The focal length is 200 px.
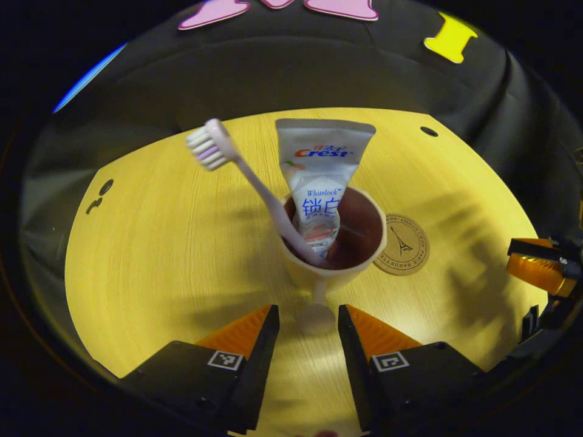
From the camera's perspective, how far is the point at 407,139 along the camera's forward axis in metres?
0.335

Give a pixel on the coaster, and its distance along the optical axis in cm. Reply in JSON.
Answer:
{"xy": [405, 244], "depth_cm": 21.1}

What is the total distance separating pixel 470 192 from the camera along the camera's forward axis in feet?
0.835

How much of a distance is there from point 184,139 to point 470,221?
59.3 cm

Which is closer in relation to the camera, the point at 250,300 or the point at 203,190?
the point at 250,300

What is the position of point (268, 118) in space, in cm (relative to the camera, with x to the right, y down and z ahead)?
(-5.7, -25.4, 38.0)

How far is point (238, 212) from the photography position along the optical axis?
0.246 metres

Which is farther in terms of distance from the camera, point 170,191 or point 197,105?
point 197,105

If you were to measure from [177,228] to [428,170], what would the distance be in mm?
427

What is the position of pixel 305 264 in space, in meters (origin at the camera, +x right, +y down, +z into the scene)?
(0.007, 0.030, 0.107)

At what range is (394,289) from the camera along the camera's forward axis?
182 mm

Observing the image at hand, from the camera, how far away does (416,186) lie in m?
0.262

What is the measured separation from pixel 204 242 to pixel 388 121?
47.9 cm

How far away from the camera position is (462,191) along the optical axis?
10.07 inches

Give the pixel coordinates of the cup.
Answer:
[330,255]

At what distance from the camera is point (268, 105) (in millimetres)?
372

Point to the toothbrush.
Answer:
[276, 211]

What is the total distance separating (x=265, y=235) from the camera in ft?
0.748

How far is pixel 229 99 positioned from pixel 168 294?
41.6cm

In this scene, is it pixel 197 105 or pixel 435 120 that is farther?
pixel 435 120
